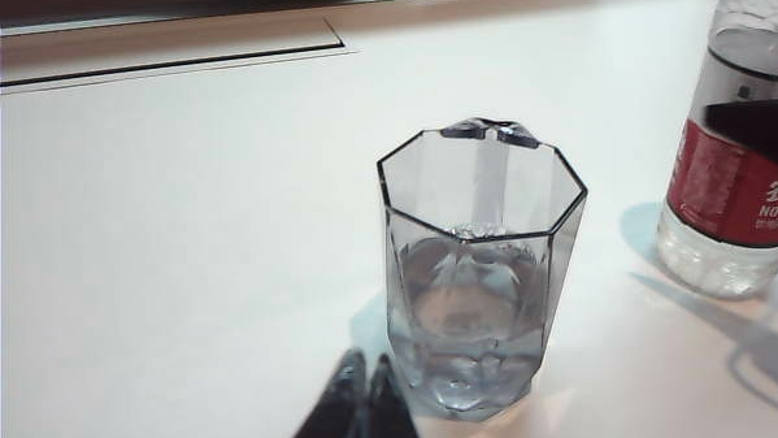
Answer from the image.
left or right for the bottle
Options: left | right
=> right
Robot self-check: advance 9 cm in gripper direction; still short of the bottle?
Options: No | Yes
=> Yes
